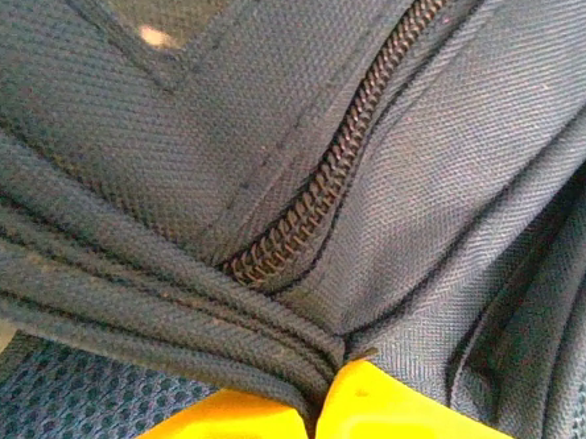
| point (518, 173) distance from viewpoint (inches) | 4.0 |
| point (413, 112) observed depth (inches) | 3.7 |
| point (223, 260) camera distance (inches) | 3.5 |
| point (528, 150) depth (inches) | 3.9 |
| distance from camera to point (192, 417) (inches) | 2.9 |
